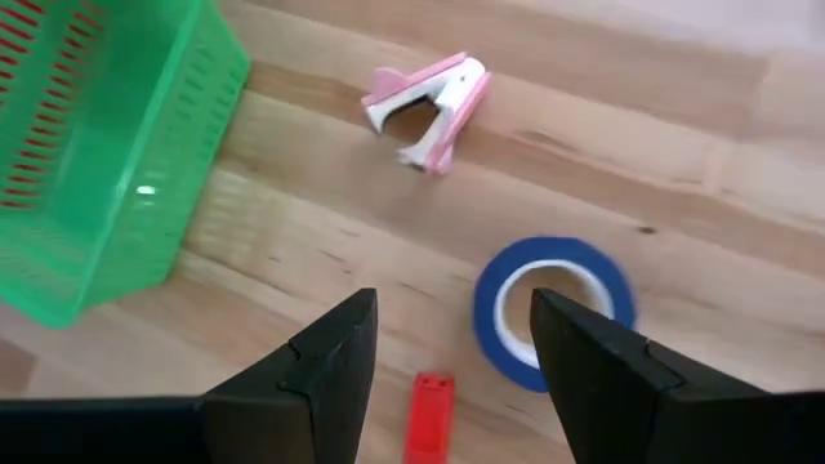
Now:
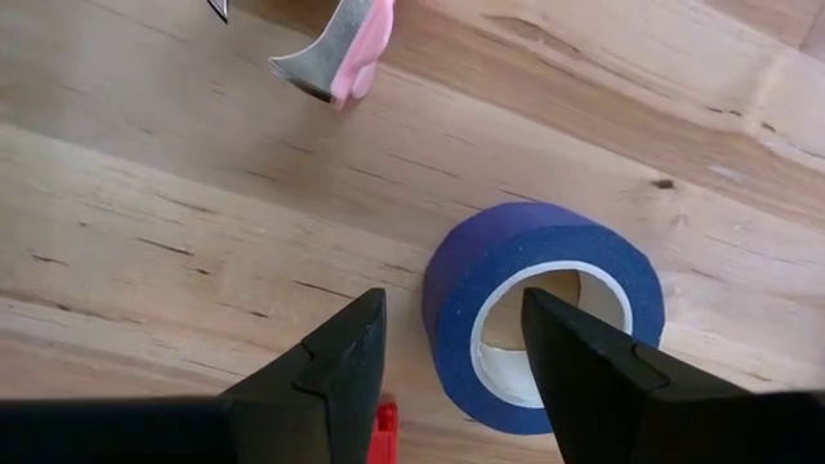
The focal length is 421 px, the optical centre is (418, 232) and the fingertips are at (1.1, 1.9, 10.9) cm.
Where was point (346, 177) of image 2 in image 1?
[434, 220]
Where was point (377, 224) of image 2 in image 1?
[450, 249]
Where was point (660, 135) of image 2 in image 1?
[639, 197]
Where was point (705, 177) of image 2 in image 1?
[679, 225]
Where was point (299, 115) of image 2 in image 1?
[412, 185]
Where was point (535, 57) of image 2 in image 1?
[548, 152]
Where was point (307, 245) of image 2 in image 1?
[408, 260]
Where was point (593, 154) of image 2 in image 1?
[590, 209]
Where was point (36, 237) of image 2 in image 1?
[272, 246]
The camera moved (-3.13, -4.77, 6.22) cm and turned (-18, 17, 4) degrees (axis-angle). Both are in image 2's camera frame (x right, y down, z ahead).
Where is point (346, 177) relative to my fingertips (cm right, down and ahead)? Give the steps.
Same point in image 1: (434, 220)
Lens distortion: small
With the camera's turn undone = (434, 220) rotated by (18, -17, -4) degrees = (297, 81)
Disparity in y = 81 − 177 = -96 px
Pixels from centre = 81 − 232 = -151 px
Depth = (focal length × move down − pixels from centre × move ahead) / disparity = (421 × (-4.77) − (-151) × 6.22) / (-96) = (-2008.17 − (-939.22)) / (-96) = -1068.95 / (-96) = 11.1 cm
Right of the camera = (x − centre x) × depth / focal length = (346 − 418) × 11.1 / 421 = -1.9 cm
Down from the camera = (y − centre y) × depth / focal length = (177 − 232) × 11.1 / 421 = -1.5 cm
Offset = (right, down, depth) − fingertips = (-1.9, -1.5, 11.1) − (1.1, 1.9, 10.9) = (-3.0, -3.4, 0.2) cm
Is that point where the fingertips would close? no
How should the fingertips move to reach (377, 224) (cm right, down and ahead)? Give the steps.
Same point in image 1: (450, 249)
Lens distortion: small
With the camera's turn undone = (450, 249) rotated by (18, -17, -4) degrees = (318, 114)
Disparity in y = 114 − 224 = -110 px
Pixels from centre = 114 − 232 = -118 px
Depth = (focal length × move down − pixels from centre × move ahead) / disparity = (421 × (-4.77) − (-118) × 6.22) / (-110) = (-2008.17 − (-733.96)) / (-110) = -1274.21 / (-110) = 11.6 cm
Right of the camera = (x − centre x) × depth / focal length = (377 − 418) × 11.6 / 421 = -1.1 cm
Down from the camera = (y − centre y) × depth / focal length = (224 − 232) × 11.6 / 421 = -0.2 cm
Offset = (right, down, depth) − fingertips = (-1.1, -0.2, 11.6) − (1.1, 1.9, 10.9) = (-2.2, -2.1, 0.7) cm
Is that point where the fingertips would close? maybe
